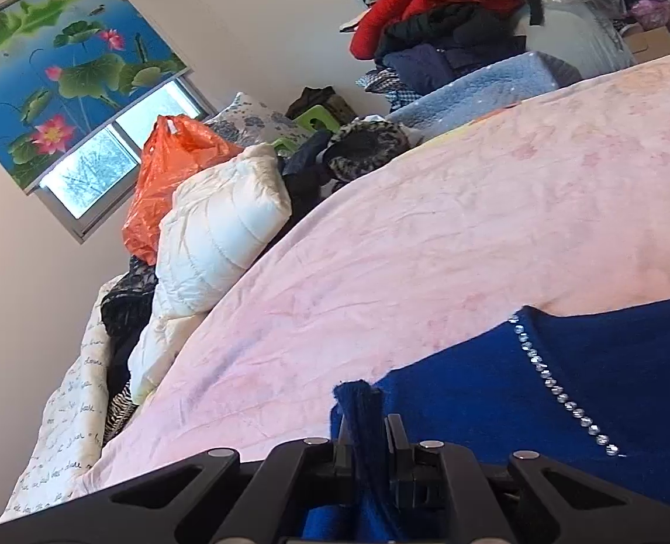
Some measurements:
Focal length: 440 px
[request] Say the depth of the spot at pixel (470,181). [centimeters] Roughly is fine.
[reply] About 43 cm
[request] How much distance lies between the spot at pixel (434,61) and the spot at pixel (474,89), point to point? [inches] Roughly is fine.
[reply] About 30 in
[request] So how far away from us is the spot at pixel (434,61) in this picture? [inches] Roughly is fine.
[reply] About 55 in
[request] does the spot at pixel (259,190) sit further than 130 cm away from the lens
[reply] No
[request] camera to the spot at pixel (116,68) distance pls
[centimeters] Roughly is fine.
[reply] About 205 cm
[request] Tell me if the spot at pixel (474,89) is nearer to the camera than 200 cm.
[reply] Yes
